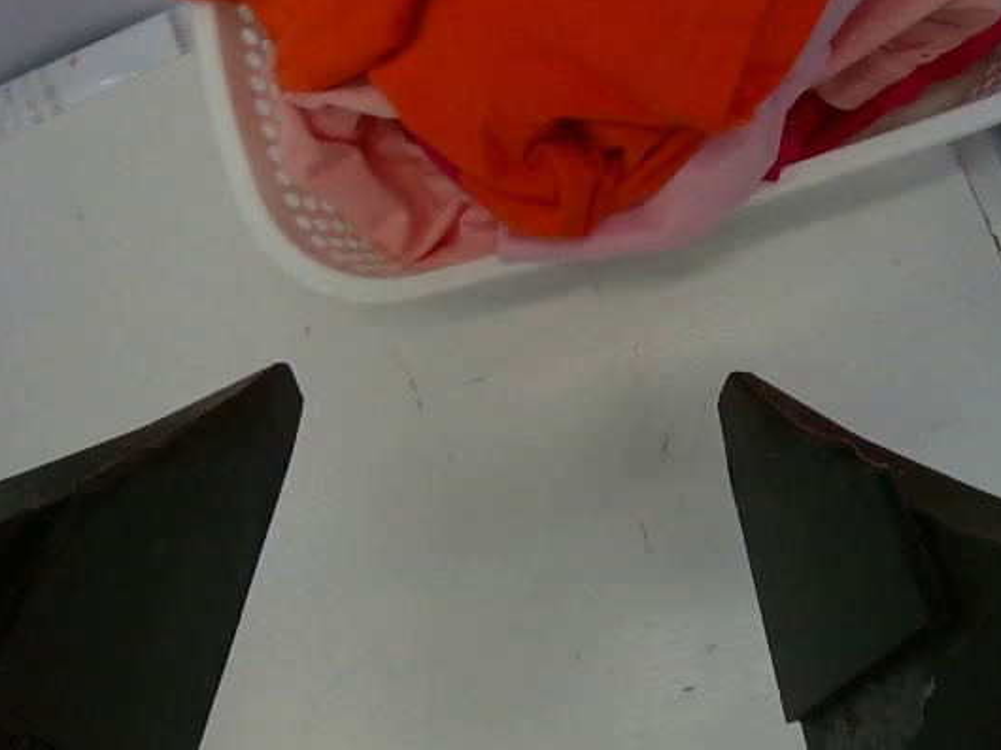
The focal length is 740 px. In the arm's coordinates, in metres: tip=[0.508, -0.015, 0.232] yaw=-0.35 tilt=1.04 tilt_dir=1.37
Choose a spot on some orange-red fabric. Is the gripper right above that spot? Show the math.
Orange-red fabric: pixel (569, 12)
Where the gripper would land: (634, 400)
Error right in the image ~ -0.001 m
Error up in the image ~ 0.114 m
Image right, in the arm's axes = (cos(yaw), sin(yaw)) = (cos(-0.35), sin(-0.35)) = (0.939, -0.343)
Image up, in the arm's axes = (-sin(yaw), cos(yaw)) = (0.343, 0.939)
Move = error right * image right + error up * image up = -0.001 * (0.939, -0.343) + 0.114 * (0.343, 0.939) = (0.038, 0.107) m
Goal = tip + move = (0.508, -0.015) + (0.038, 0.107) = (0.546, 0.092) m
Distance to move = sqrt(0.038**2 + 0.107**2) = 0.114 m
Lined up (within 0.02 m)? 0.114 >= 0.02, so no
